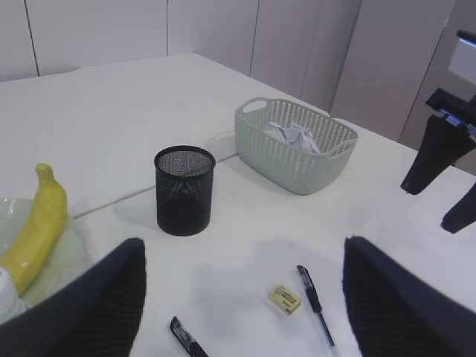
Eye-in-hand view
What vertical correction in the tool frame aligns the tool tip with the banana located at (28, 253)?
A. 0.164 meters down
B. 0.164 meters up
A. 0.164 meters down
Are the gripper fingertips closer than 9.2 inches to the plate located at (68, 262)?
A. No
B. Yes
A. No
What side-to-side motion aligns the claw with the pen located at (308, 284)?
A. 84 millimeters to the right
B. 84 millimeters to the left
A. 84 millimeters to the right
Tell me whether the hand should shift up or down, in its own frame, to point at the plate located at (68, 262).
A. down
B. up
A. down
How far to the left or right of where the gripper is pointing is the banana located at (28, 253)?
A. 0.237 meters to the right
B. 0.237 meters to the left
B. 0.237 meters to the left
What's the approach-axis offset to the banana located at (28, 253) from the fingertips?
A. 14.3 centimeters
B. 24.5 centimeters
B. 24.5 centimeters
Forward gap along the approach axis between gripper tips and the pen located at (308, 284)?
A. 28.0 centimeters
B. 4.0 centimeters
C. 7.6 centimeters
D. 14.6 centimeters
A. 28.0 centimeters
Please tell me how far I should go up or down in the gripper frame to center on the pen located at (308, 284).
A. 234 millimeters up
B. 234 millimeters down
B. 234 millimeters down
